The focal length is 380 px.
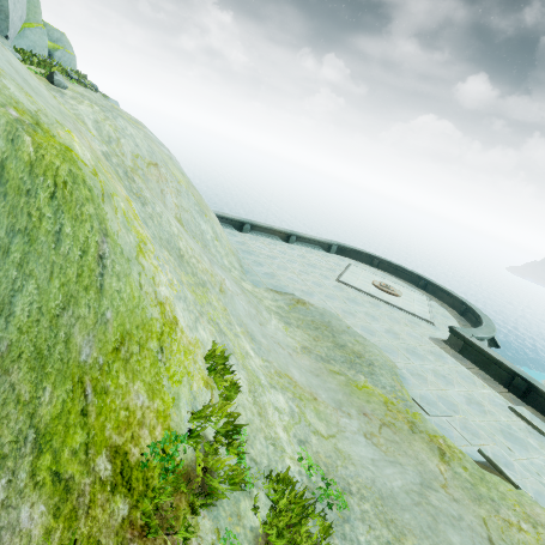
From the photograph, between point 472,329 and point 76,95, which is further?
point 472,329

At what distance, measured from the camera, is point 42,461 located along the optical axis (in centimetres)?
381

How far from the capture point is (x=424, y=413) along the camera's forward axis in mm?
12154

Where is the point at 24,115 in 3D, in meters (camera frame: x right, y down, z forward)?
(-2.72, -1.73, 3.98)

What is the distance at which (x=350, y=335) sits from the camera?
47.6ft

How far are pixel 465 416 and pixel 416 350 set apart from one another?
4.32 m

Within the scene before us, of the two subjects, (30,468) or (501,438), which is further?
(501,438)

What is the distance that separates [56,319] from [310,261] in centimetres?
2132

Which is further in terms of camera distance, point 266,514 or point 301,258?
point 301,258

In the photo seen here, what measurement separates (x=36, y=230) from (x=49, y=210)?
0.82 ft

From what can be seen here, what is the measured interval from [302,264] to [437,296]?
11.0 meters

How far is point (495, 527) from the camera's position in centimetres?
812

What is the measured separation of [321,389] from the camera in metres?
10.2

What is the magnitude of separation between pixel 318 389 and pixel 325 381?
74 centimetres

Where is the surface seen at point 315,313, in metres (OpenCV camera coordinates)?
(1.71, 1.58, 15.68)

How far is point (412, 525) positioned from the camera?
733cm

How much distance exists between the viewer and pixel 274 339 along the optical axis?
11285 millimetres

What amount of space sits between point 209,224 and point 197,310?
422 inches

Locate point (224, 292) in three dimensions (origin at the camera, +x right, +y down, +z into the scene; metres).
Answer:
(-1.28, 0.51, 10.16)

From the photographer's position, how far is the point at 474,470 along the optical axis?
9.71 meters

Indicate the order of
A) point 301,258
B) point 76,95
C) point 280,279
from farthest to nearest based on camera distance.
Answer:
1. point 301,258
2. point 280,279
3. point 76,95

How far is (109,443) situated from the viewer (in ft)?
14.3

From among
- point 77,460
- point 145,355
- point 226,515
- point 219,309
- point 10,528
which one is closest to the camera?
point 10,528
